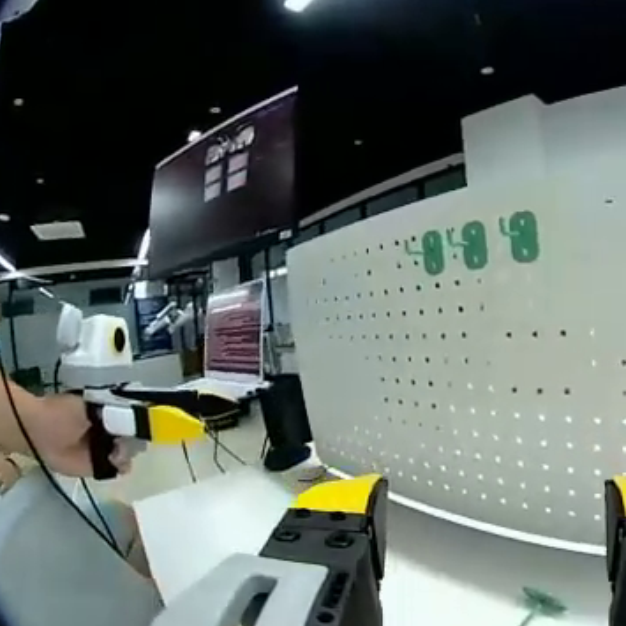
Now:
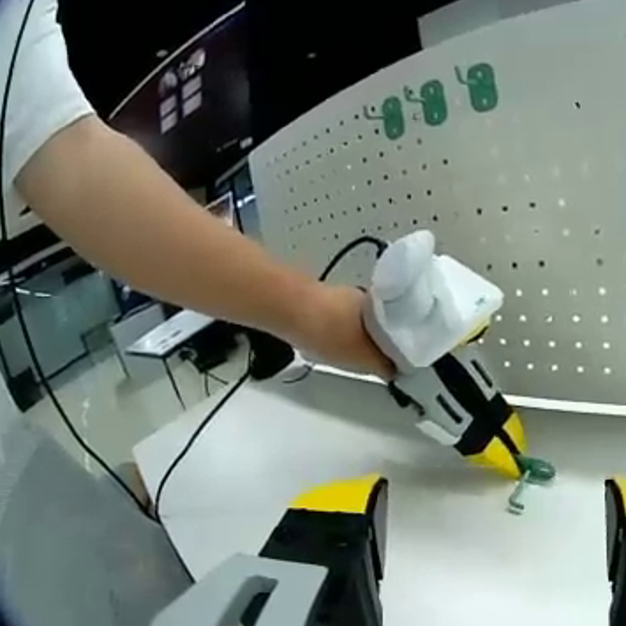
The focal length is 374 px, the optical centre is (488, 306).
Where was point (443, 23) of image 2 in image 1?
[485, 126]
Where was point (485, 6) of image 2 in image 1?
[526, 111]
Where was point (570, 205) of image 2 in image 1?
[600, 336]
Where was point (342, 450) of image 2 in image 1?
hidden
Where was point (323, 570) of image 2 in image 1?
on the gripper
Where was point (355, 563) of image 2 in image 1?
on the gripper
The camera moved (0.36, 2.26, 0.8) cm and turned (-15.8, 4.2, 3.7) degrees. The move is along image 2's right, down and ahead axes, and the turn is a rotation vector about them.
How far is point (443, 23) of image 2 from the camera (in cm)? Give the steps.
In image 1: (485, 126)
Lens distortion: too large to triangulate
Depth ≈ 236.0 cm
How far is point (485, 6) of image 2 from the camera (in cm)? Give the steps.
In image 1: (526, 111)
Lens distortion: too large to triangulate
Depth ≈ 218.7 cm
